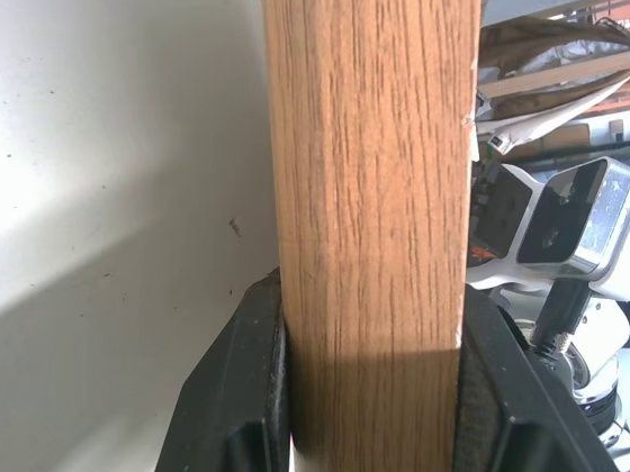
What's the z-distance of point (273, 100) from the camera in inches?
2.6 inches
Compute the depth difference, point (52, 413) minus point (407, 324). Answer in inches.
1.1 inches
I'm wondering how far point (52, 413) is from point (332, 251). Answer in inches.
2.9 inches
Need depth of point (109, 434) from the camera. Answer in inches.
4.0 inches
Taking depth into account, what's the distance between point (273, 100) and point (407, 324) in inches?
1.5 inches
Do you think point (332, 251) or point (161, 252) is closer to the camera?
Point (332, 251)
